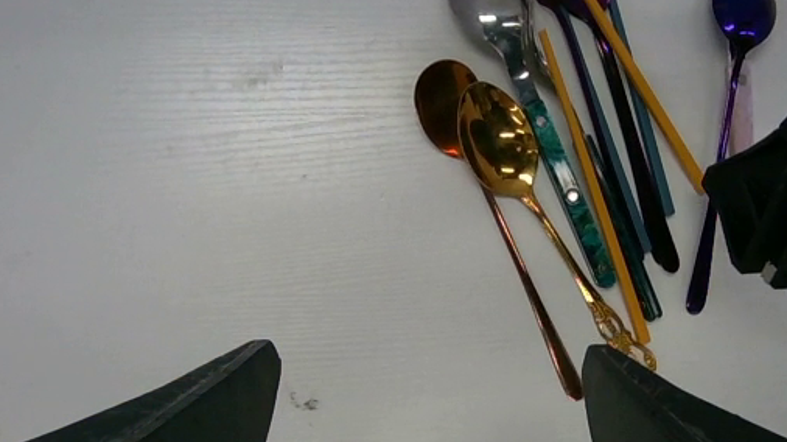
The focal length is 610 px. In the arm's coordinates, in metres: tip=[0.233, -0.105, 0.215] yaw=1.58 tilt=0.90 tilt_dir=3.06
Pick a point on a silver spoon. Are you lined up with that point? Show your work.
Silver spoon: at (489, 5)
Spot straight below the gripper: (403, 319)
Error right in the image: about 0.046 m
Error up in the image: about 0.177 m
Image right, in the arm's axes = (cos(yaw), sin(yaw)) = (cos(1.58), sin(1.58)) = (-0.009, 1.000)
Image up, in the arm's axes = (-sin(yaw), cos(yaw)) = (-1.000, -0.009)
Move = error right * image right + error up * image up = 0.046 * (-0.009, 1.000) + 0.177 * (-1.000, -0.009) = (-0.177, 0.044) m
New position = tip + move = (0.233, -0.105) + (-0.177, 0.044) = (0.056, -0.061) m
Distance to move = sqrt((-0.177)^2 + 0.044^2) = 0.182 m
Lined up (within 0.02 m)? 0.182 >= 0.02, so no
